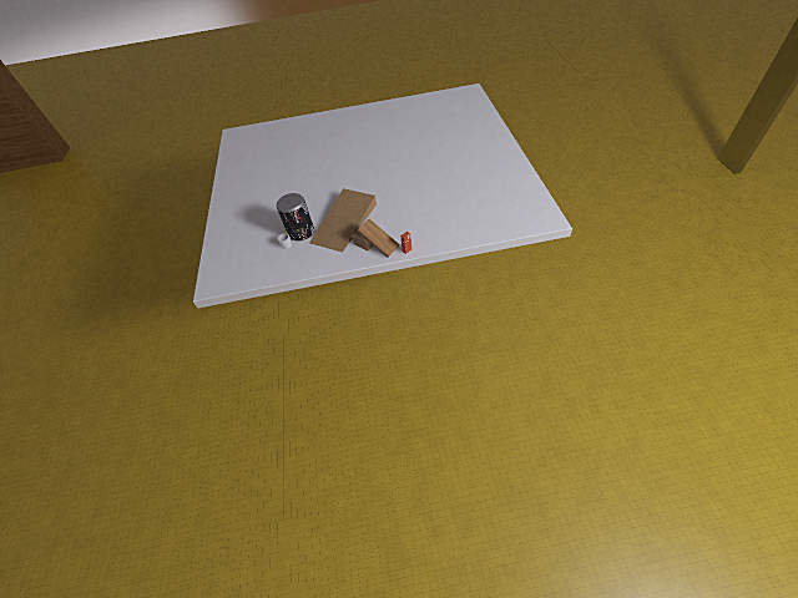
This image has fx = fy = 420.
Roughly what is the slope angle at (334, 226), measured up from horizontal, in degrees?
9
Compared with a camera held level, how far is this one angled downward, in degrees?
52
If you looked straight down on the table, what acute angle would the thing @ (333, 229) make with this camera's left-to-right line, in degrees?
65
